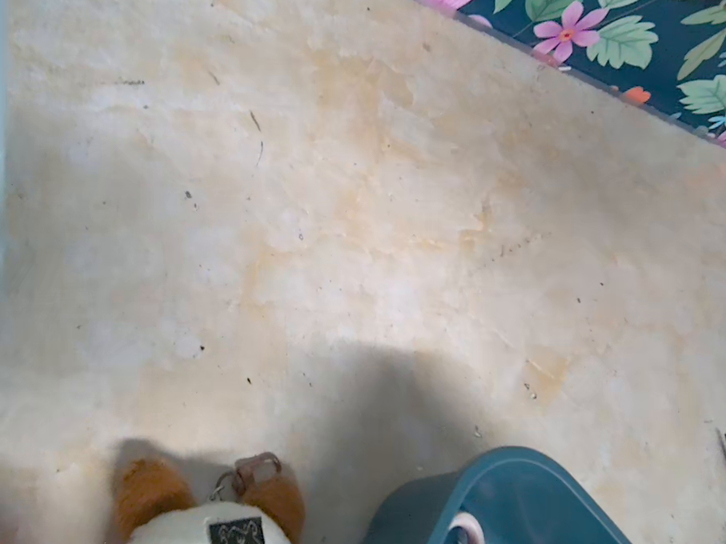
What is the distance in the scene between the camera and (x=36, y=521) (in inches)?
6.85

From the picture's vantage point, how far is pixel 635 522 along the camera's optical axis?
14.01 inches

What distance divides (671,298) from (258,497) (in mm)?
397

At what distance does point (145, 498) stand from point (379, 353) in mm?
139

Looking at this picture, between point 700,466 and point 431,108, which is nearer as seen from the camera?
point 431,108

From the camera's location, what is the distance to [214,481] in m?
0.214

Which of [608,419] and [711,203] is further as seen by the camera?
[711,203]

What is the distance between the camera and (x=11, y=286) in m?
0.194

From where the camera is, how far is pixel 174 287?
23.2cm

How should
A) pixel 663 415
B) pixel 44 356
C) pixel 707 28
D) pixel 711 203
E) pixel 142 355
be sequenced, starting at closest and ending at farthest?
pixel 44 356, pixel 142 355, pixel 663 415, pixel 707 28, pixel 711 203

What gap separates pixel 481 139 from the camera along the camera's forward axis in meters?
0.401

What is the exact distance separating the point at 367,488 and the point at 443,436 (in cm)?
5.6

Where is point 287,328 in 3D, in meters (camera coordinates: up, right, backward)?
(-0.026, -0.039, -0.258)

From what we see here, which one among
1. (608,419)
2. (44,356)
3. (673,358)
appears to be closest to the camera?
(44,356)

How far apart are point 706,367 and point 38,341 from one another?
19.09 inches

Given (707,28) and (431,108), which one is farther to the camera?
(707,28)

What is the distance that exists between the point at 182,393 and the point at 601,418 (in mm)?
280

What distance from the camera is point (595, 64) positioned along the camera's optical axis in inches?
21.84

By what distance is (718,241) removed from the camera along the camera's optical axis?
0.559 metres

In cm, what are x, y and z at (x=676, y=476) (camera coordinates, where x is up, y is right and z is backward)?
(-13.3, 21.1, -39.7)

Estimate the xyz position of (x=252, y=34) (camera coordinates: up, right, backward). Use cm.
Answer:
(12.9, -6.7, -31.0)

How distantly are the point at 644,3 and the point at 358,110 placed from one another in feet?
1.019

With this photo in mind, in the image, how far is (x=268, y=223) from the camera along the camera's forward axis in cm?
27.3
